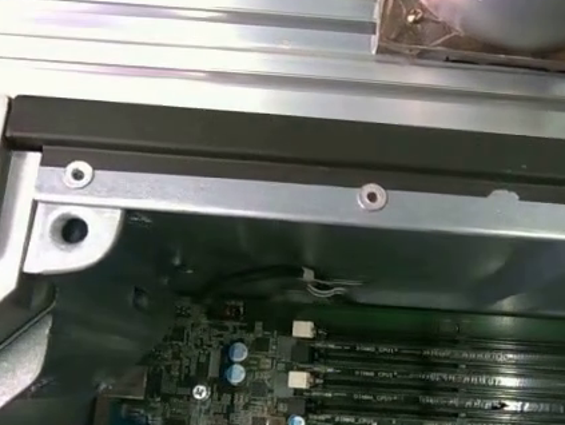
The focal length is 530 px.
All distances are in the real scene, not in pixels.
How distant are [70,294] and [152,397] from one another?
5.28 inches

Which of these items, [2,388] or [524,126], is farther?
[524,126]

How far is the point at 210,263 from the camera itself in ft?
0.584

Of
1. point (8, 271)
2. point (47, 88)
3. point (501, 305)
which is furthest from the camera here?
point (47, 88)

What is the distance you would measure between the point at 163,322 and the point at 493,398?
0.146 metres

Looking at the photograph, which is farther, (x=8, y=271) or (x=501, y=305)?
(x=501, y=305)

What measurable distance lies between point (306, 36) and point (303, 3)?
0.023 metres

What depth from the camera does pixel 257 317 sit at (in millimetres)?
236

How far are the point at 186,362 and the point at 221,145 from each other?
161 mm

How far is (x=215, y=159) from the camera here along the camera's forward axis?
95mm

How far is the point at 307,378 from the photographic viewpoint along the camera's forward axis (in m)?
0.211

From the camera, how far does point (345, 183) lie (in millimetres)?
93

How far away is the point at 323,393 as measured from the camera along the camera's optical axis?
22.2 cm

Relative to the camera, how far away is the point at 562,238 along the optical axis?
0.294 ft

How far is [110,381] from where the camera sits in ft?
0.546

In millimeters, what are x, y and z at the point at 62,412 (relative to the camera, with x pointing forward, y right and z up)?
(167, -70, -63)

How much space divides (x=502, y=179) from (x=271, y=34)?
0.768 feet

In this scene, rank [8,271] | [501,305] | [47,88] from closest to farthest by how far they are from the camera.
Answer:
[8,271]
[501,305]
[47,88]

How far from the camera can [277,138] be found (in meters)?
0.094

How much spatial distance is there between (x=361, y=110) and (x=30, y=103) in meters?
0.214

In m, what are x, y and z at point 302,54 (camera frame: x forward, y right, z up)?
(0.297, 0.011, 0.087)

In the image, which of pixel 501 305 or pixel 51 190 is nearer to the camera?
pixel 51 190

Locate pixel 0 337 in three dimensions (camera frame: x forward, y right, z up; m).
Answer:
(0.097, -0.051, -0.023)
